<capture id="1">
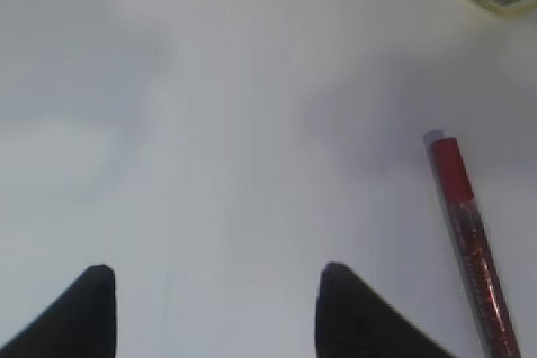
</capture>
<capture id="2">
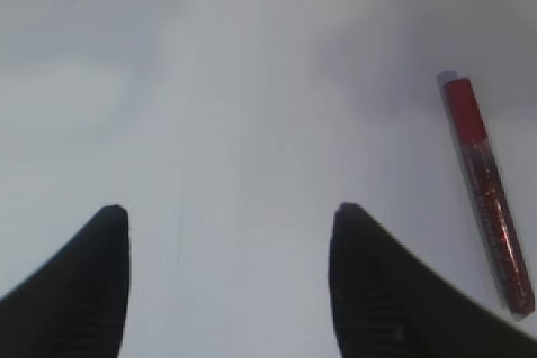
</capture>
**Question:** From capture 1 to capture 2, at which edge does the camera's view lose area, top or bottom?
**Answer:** top

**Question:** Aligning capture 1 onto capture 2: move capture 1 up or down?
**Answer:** up

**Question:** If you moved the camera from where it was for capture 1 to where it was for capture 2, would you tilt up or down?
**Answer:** down

